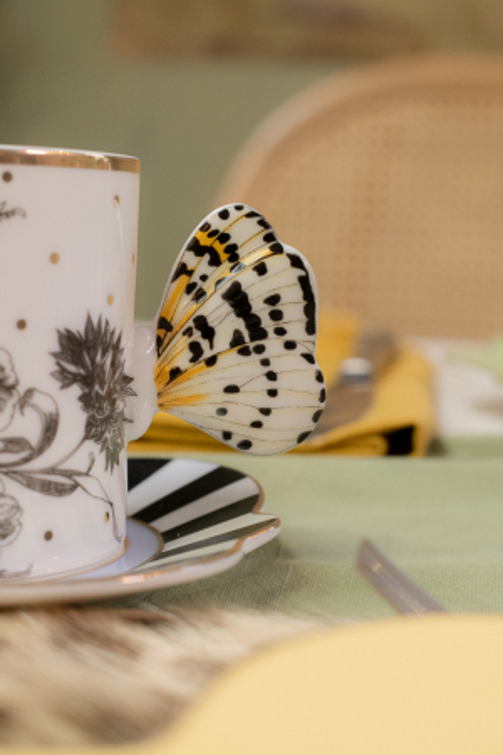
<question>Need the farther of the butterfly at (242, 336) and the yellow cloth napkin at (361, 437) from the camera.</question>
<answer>The yellow cloth napkin</answer>
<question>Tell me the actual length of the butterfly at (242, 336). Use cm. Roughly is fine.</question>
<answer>7cm</answer>
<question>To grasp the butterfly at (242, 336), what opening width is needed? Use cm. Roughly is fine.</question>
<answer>5cm</answer>
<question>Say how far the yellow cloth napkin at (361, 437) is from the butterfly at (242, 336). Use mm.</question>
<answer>159mm</answer>
